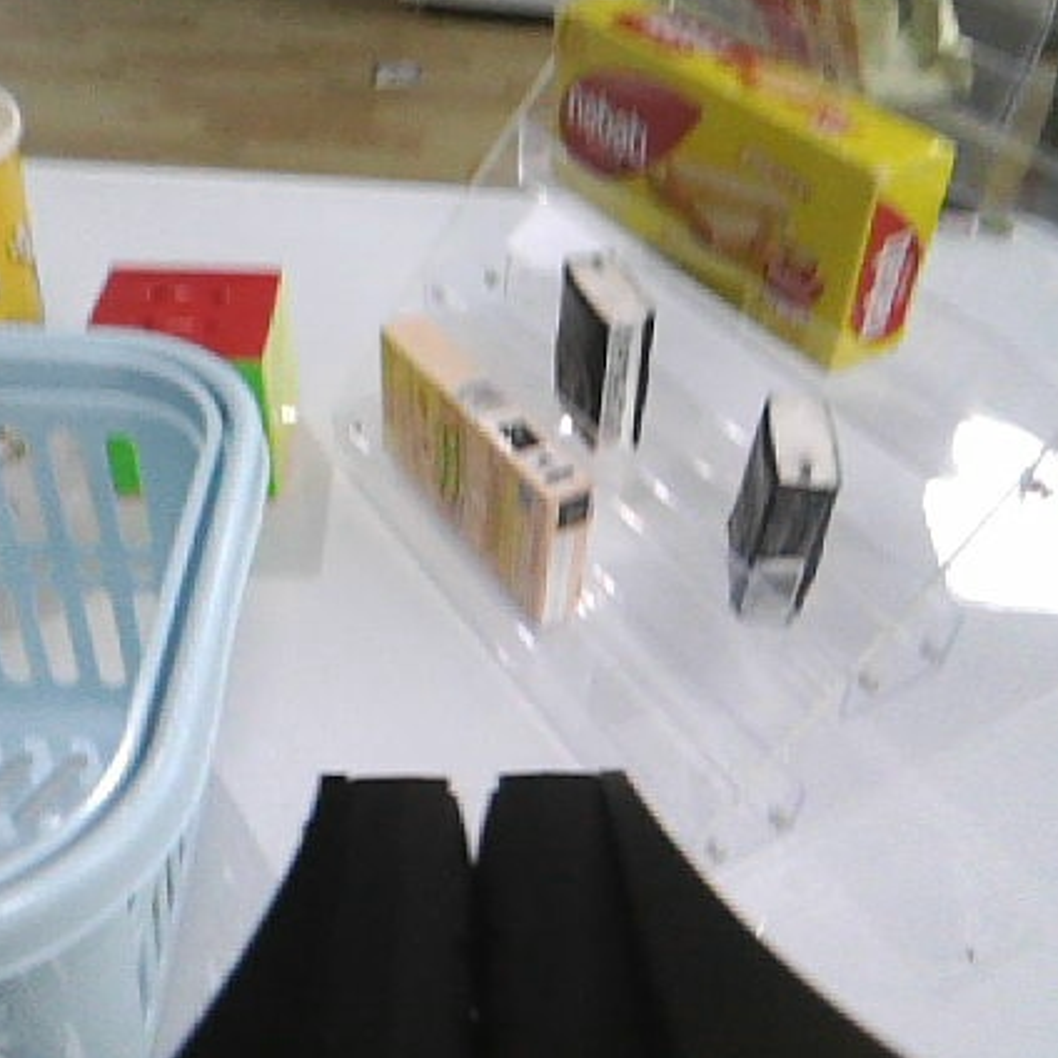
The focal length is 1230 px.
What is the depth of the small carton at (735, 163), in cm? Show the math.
Real span ≈ 8.6 cm
Edges: (686, 266), (784, 62)
Span in pixels = √((784 − 686)² + (266 − 62)²) = 226 px
Distance = focal length × real span / span in pixels = 1230 × 8.6 / 226 = 46.8 cm
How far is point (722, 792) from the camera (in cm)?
50.7
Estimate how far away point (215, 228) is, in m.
0.839
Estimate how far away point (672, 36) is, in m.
0.499
